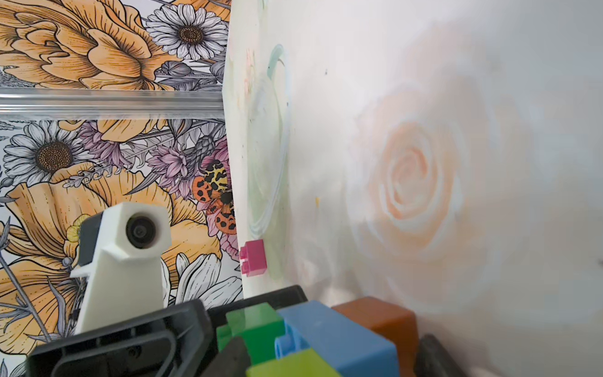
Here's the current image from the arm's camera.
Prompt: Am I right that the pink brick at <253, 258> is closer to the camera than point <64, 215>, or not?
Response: Yes.

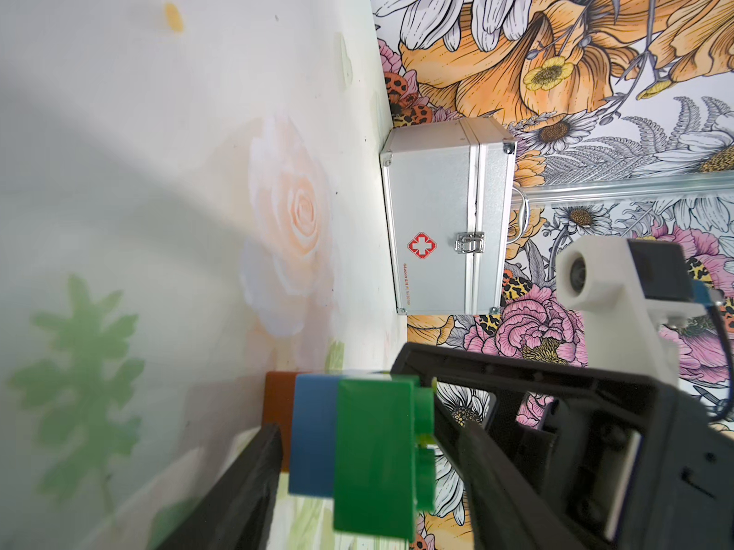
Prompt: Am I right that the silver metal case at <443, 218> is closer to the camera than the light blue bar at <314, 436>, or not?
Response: No.

